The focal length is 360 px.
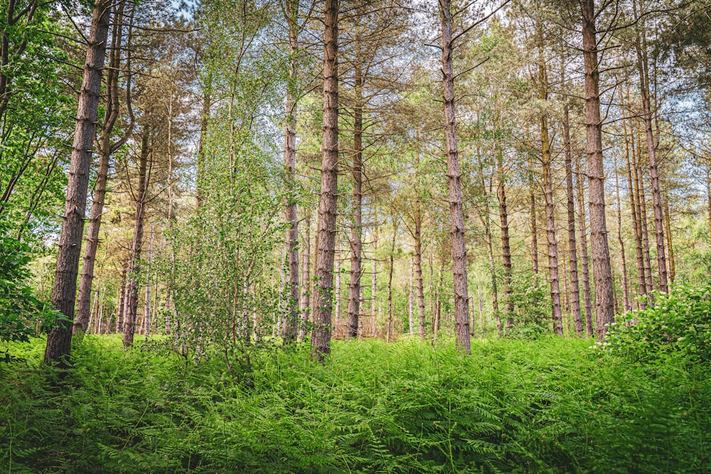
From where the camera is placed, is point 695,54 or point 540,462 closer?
point 540,462

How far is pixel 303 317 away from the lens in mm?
18000

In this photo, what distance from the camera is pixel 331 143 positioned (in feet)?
25.6

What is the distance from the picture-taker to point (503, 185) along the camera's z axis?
15586 mm

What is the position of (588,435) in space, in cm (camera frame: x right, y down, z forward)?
(231, 198, 360)

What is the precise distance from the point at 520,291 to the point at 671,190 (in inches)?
588

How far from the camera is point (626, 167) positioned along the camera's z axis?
1955 cm

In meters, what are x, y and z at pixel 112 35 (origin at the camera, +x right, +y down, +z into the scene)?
(-7.32, -6.06, 10.93)

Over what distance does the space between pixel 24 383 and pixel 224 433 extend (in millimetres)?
4157

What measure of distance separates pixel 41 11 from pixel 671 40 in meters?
17.4

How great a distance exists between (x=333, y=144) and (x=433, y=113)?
6.00 metres

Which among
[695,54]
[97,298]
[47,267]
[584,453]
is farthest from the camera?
[97,298]

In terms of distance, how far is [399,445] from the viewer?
4.03 meters

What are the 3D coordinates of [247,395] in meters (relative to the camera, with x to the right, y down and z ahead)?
(-1.63, 2.38, 5.45)

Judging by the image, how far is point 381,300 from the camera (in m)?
37.4

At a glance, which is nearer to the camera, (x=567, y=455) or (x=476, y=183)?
(x=567, y=455)

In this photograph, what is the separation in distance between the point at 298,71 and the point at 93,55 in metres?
4.25

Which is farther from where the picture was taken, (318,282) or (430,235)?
(430,235)

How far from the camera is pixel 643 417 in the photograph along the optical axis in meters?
3.51

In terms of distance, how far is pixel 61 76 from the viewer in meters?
9.67

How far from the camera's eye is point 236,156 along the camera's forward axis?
7.08m

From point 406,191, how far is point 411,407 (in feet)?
41.2

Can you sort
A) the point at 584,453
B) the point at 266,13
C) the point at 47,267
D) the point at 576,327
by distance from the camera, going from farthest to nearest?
1. the point at 47,267
2. the point at 576,327
3. the point at 266,13
4. the point at 584,453
